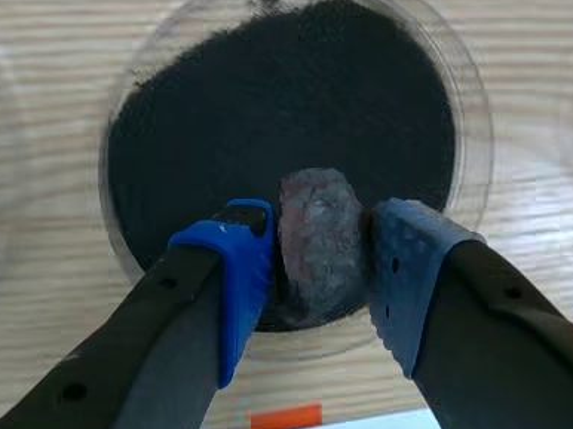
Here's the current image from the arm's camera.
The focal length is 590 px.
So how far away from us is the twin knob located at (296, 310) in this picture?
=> The camera can't see the twin knob from here.
Let me know the depth of the iron filings located at (281, 91).
=> About 13.8 cm from the camera.
How far is point (14, 24) from me, looking through this camera?
=> 12.2 cm or so.
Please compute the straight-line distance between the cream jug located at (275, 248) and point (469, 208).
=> I don't see the cream jug anywhere in the frame.
